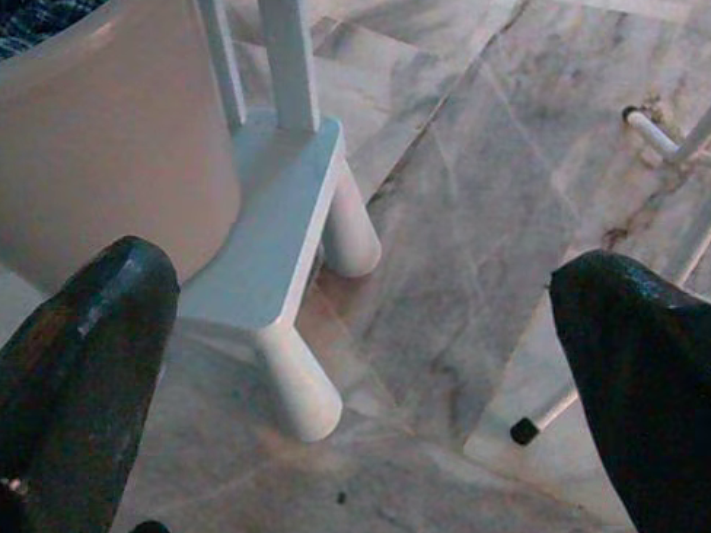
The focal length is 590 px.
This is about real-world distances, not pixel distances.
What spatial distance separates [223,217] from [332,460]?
0.364 metres

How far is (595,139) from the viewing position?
38.88 inches

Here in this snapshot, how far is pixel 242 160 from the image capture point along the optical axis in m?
0.667

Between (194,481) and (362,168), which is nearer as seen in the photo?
(194,481)

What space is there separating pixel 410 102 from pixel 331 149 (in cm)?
44.8

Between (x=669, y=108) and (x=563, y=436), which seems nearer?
(x=563, y=436)

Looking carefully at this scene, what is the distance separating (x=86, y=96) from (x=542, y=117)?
84.7 centimetres

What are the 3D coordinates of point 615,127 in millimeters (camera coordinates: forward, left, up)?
(996, -433, 233)

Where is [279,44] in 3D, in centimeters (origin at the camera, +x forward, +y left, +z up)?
(60.0, 8.0, 23.1)

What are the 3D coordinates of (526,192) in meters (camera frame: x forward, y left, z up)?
(0.947, -0.271, 0.117)

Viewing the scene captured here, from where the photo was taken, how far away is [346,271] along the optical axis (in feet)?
2.898

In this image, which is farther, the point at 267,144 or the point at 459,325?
the point at 459,325

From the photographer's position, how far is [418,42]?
1148mm

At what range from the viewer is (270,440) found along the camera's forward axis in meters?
0.786

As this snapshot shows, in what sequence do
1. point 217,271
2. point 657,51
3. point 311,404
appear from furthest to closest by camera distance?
point 657,51 > point 311,404 > point 217,271

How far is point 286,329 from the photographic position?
0.585 metres

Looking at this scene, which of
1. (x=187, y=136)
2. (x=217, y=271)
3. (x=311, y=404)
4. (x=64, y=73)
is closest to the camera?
(x=64, y=73)

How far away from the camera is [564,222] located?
0.913 meters

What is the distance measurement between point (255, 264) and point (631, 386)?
52.6 centimetres

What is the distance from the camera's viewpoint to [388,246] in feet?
3.011

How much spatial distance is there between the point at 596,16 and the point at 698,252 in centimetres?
68.4

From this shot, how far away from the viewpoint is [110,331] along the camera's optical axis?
74mm

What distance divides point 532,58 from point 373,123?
326 millimetres
